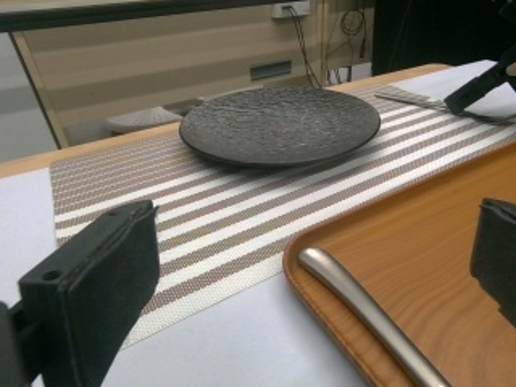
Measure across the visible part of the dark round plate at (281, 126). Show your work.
True size ≈ 19.7 cm
Edges: (181, 126), (378, 126)
Size in the image = 378 - 181 = 197 px
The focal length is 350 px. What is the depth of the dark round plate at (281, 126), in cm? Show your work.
Depth = focal length × true size / size in the image = 350 × 19.7 / 197 = 35.0 cm
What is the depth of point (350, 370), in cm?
16.1
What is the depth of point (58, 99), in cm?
120.0
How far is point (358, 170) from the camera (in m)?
0.313
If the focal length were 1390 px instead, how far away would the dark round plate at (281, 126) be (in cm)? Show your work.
Depth = focal length × true size / size in the image = 1390 × 19.7 / 197 = 139.0 cm
